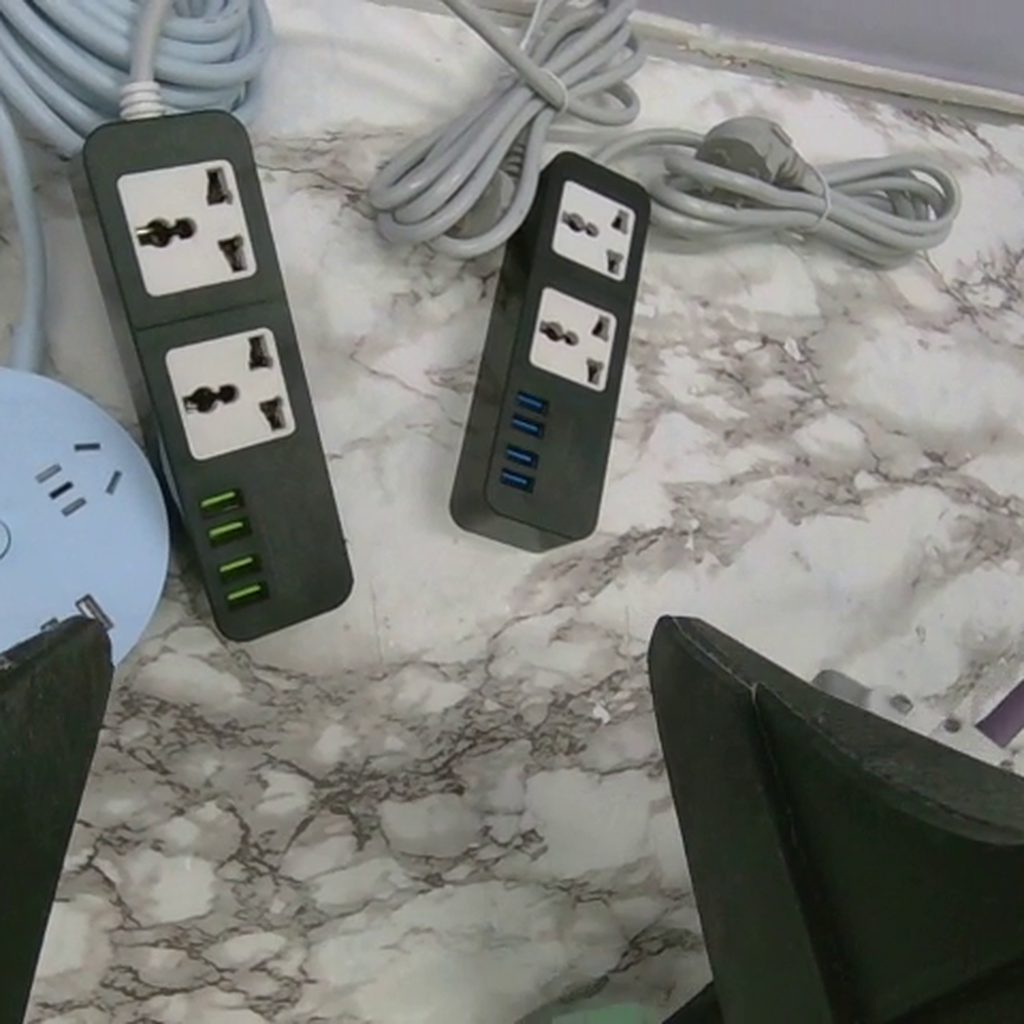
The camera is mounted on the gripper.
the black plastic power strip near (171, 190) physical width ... 5.1 cm
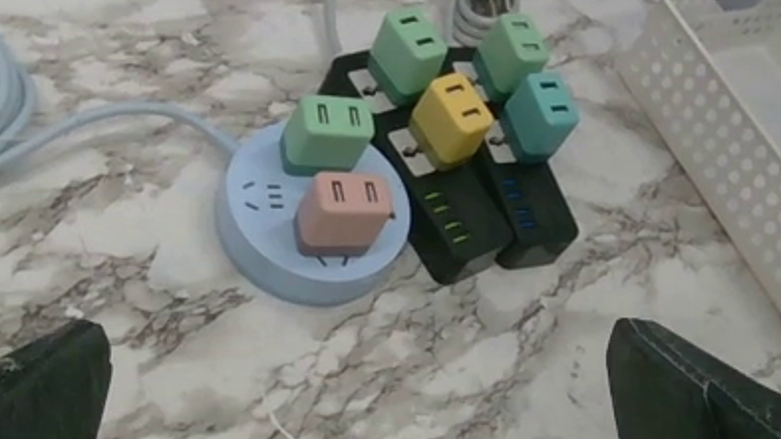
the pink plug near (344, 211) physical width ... 4.9 cm
